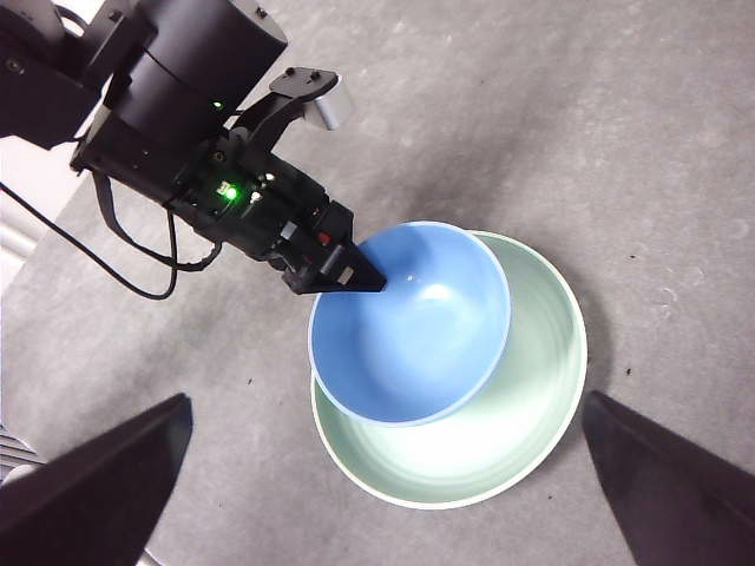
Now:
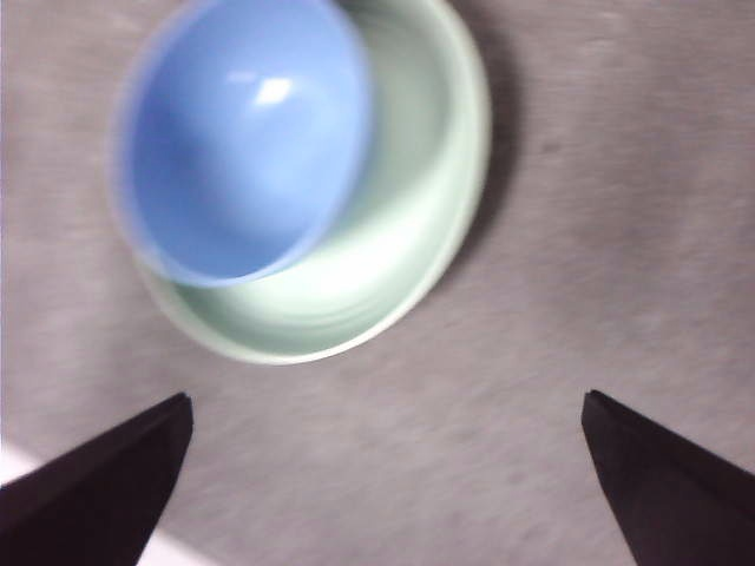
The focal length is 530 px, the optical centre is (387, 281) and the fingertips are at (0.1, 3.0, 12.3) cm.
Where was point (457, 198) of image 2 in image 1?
[568, 400]
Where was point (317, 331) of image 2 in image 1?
[435, 490]
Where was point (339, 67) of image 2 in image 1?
[486, 290]
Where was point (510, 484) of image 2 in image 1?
out of view
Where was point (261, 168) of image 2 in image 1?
[413, 347]
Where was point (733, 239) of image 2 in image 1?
out of view
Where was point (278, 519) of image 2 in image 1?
out of view
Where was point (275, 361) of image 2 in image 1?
[396, 502]
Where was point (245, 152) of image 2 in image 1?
[404, 334]
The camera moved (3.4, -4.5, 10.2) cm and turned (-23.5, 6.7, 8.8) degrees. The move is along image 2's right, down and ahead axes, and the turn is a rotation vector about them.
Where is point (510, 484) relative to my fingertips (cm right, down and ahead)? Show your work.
Same point in image 1: out of view, so can't triangulate
Depth by eye ≈ 24.2 cm
Right of the camera = (x − centre x) × depth / focal length = (510 − 387) × 24.2 / 530 = 5.6 cm
Down from the camera = (y − centre y) × depth / focal length = (484 − 281) × 24.2 / 530 = 9.3 cm
Offset = (right, down, depth) − fingertips = (5.6, 9.3, 24.2) − (0.1, 3.0, 12.3) = (5.5, 6.3, 11.9) cm
Between the fingers? no
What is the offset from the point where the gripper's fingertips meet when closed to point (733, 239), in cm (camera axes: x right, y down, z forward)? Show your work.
Same point in image 1: out of view, so can't triangulate
Depth by eye ≈ 21.5 cm
Right of the camera = (x − centre x) × depth / focal length = (733 − 387) × 21.5 / 530 = 14.0 cm
Down from the camera = (y − centre y) × depth / focal length = (239 − 281) × 21.5 / 530 = -1.7 cm
Offset = (right, down, depth) − fingertips = (14.0, -1.7, 21.5) − (0.1, 3.0, 12.3) = (13.9, -4.7, 9.2) cm
Between the fingers? no
